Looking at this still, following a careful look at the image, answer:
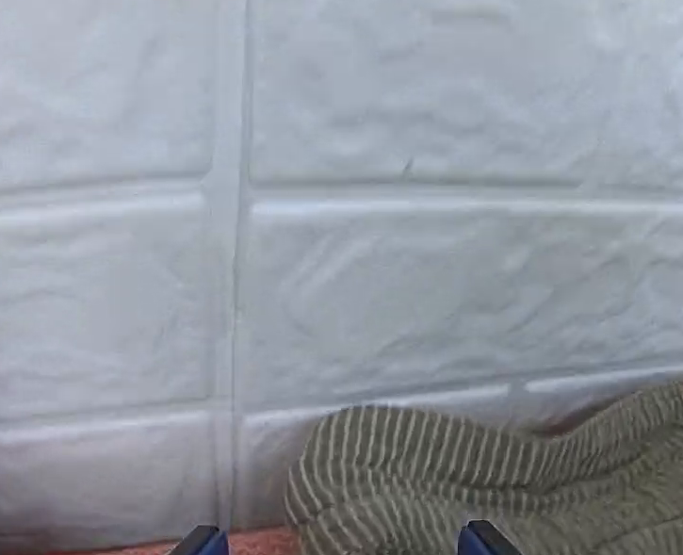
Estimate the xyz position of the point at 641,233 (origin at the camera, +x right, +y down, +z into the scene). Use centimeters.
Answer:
(11.9, -2.0, 26.7)

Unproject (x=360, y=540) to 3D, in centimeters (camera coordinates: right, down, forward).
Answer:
(0.6, 8.3, 21.4)

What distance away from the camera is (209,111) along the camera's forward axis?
0.646 feet

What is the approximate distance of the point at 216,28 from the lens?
0.185 metres

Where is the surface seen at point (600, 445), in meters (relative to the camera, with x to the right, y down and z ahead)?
(0.105, 0.066, 0.269)

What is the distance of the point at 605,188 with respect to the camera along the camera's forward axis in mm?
252

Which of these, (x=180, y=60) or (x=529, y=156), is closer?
(x=180, y=60)

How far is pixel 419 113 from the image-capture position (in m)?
0.216

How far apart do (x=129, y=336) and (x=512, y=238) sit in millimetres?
137

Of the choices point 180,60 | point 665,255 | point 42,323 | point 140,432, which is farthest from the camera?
point 665,255

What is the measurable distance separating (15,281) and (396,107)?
5.02 inches

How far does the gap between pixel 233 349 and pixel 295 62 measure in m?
0.099

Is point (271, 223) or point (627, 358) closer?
point (271, 223)

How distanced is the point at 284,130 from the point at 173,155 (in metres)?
0.033

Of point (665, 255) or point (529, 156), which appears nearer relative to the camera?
point (529, 156)

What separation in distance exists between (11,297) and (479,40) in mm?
164

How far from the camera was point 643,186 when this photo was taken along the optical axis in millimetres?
256

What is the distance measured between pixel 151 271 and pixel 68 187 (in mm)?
38

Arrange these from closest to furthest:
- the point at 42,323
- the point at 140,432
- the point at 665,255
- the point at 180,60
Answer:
1. the point at 180,60
2. the point at 42,323
3. the point at 140,432
4. the point at 665,255

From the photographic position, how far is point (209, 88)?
19.3cm

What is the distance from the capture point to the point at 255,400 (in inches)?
10.01

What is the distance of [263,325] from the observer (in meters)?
0.238

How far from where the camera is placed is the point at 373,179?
223 mm
